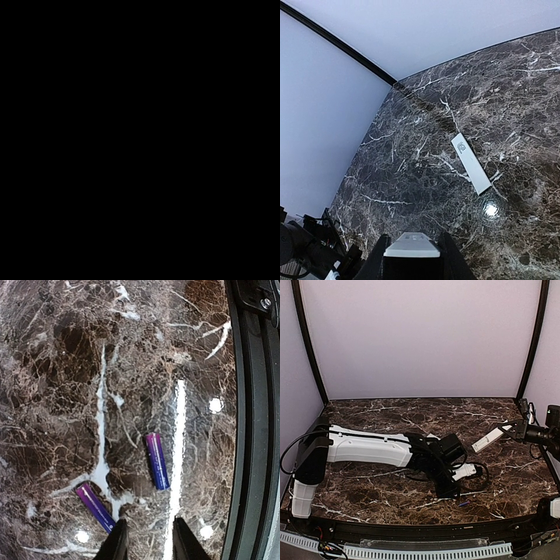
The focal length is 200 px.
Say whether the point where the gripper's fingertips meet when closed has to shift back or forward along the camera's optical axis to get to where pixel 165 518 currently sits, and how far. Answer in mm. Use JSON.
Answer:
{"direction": "forward", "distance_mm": 54}

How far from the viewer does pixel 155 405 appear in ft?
0.50

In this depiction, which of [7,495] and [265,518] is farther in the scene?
[265,518]

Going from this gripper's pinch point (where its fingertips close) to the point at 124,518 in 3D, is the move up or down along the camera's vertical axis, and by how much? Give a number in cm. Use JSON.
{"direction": "down", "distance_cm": 2.2}

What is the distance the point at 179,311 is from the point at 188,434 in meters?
0.11

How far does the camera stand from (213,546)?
14.9cm

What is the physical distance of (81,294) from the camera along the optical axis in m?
0.15

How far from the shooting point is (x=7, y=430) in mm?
137

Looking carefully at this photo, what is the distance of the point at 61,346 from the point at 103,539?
0.522 ft

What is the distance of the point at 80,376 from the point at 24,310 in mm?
92

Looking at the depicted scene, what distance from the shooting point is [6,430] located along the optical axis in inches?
5.37

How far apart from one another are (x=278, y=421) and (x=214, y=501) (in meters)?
0.10

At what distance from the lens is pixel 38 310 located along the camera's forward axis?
0.15 meters

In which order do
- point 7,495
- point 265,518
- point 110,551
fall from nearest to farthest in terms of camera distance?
point 110,551 → point 7,495 → point 265,518

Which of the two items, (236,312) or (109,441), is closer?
(109,441)

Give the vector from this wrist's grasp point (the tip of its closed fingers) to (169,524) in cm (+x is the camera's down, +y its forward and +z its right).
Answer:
(3.0, 5.3, 1.8)

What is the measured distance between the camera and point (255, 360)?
17.0 centimetres

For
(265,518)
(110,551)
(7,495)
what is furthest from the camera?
(265,518)

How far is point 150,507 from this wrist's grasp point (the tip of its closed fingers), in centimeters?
5.5

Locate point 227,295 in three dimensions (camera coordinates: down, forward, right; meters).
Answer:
(-0.136, 0.175, 0.095)

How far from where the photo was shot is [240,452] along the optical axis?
0.522ft

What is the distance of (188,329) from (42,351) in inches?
5.01

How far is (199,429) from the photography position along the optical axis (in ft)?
0.51

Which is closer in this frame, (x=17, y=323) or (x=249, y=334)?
(x=17, y=323)

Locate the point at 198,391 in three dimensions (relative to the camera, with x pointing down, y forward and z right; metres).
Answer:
(-0.023, 0.159, 0.048)

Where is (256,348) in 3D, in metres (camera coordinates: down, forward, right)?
(-0.074, 0.172, 0.119)

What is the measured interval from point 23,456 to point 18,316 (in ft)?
0.42
